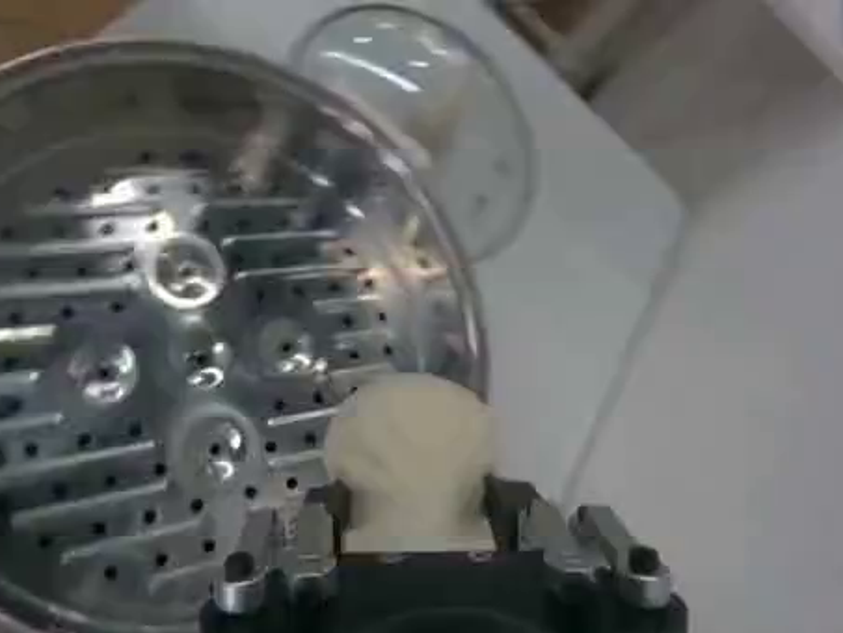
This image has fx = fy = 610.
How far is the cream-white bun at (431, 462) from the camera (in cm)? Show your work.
Physical size ≈ 5.1 cm
Endpoints: (328, 462), (494, 462)
Apparent size = 494 - 328 = 166 px
Distance = focal length · physical size / apparent size = 610 · 5.1 / 166 = 18.7 cm
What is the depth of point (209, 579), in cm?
32.4
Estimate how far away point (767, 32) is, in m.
0.979
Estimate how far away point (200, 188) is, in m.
0.369
